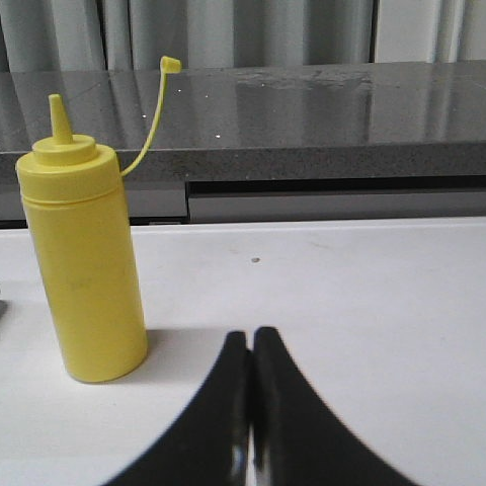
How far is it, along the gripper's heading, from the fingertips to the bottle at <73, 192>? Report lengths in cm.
Close to 19.2 centimetres.
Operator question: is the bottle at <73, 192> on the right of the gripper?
nope
